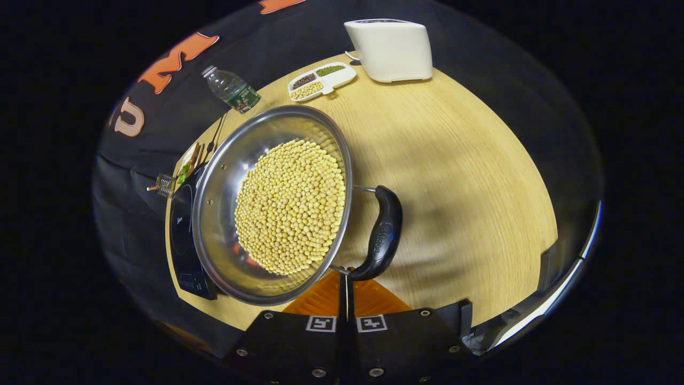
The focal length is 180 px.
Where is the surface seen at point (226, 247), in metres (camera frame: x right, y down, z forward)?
(-0.163, 0.064, 0.215)

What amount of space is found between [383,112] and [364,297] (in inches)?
9.11

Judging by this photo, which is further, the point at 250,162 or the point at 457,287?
the point at 250,162

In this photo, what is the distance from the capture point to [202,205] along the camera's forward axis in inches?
8.50

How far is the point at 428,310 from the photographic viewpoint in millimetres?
62

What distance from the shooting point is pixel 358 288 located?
10.5cm

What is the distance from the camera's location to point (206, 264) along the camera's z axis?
0.177 meters

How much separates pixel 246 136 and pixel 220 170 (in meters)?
0.074

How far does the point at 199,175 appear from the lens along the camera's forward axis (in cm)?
27.8

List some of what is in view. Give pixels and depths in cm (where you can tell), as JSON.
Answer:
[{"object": "black induction cooktop", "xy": [181, 240]}, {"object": "steel pot", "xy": [224, 160], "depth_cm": 22.6}, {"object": "white toaster", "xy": [390, 49]}, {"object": "water bottle", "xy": [231, 90]}, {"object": "wooden table", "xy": [460, 176]}]

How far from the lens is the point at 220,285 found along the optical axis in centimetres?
15.9

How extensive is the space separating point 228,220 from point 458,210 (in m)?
0.303

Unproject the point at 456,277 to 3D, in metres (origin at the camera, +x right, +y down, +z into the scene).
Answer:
(0.115, 0.075, 0.129)

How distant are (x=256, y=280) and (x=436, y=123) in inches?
11.85

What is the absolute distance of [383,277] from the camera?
0.158 m

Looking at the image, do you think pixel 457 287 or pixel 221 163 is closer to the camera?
pixel 457 287

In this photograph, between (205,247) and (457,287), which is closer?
(457,287)

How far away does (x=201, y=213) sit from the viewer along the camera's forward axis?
0.695ft
